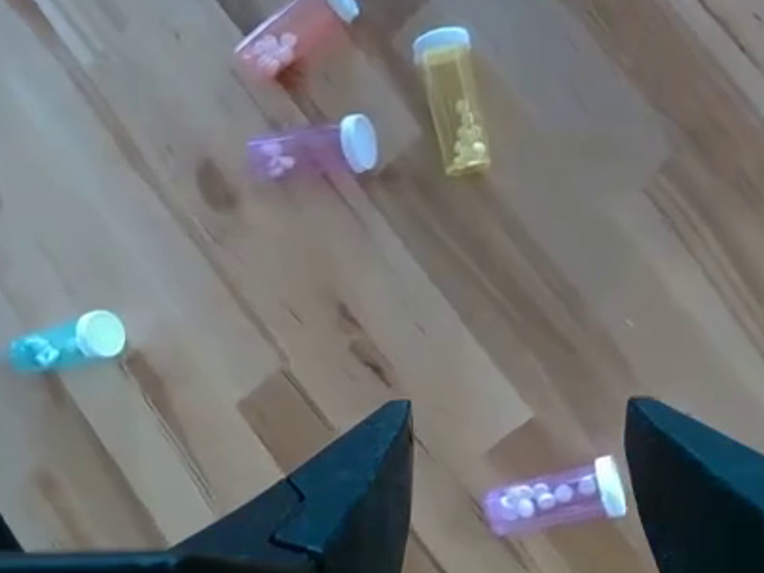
Query: If a robot asked for the item further left, in the camera's view, chose wrongly, which did it take, the pink medicine bottle seen at 327,148 or the yellow bottle seen at 444,44?
Result: The yellow bottle
Query: If a horizontal line swept up the image from its bottom edge, which would it touch first, the pink medicine bottle seen at 327,148 or the yellow bottle seen at 444,44?
Result: The pink medicine bottle
Query: If you subtract the horizontal image position of the yellow bottle seen at 444,44 from that of the pink medicine bottle seen at 327,148, measured from the left edge, is the result positive?
Result: No
